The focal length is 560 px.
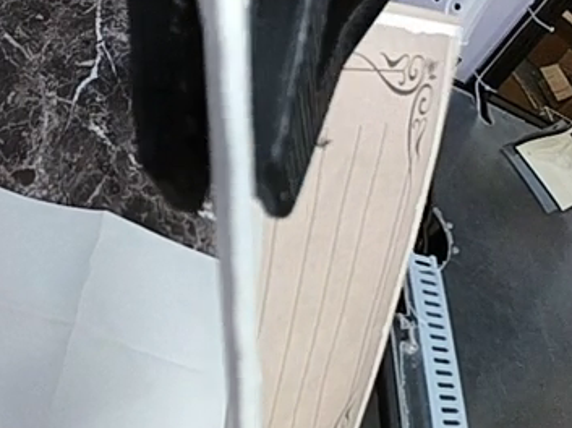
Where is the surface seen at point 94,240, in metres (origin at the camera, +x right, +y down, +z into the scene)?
(-0.127, 0.018, 0.355)

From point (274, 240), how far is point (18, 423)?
221mm

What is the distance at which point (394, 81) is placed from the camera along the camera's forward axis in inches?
5.45

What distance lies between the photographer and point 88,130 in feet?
1.364

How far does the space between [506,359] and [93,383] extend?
36.7 centimetres

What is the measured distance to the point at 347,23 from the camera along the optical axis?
82mm

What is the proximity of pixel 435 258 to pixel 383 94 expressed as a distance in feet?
1.311

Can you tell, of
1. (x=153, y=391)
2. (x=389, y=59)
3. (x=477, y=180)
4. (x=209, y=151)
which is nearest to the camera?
(x=209, y=151)

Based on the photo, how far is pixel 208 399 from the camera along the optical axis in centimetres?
33.3

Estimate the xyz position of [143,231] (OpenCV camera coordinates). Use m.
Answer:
(-0.099, 0.012, 0.377)

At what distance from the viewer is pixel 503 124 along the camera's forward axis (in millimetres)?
765

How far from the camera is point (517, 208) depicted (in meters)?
0.645

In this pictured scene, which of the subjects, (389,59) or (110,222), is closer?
(389,59)

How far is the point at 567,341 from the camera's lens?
21.45 inches

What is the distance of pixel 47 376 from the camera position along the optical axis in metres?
0.292

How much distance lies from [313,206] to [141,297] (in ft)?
0.775

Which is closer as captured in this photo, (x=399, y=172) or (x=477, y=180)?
(x=399, y=172)

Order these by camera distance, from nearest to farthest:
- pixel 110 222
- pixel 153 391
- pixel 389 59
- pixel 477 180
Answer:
pixel 389 59
pixel 153 391
pixel 110 222
pixel 477 180

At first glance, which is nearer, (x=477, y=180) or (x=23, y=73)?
(x=23, y=73)

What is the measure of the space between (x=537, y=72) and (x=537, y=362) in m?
3.191

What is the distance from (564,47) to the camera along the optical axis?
321.3 centimetres

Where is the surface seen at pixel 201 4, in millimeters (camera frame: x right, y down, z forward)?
(-8, -20, 51)

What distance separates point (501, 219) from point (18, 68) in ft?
1.724
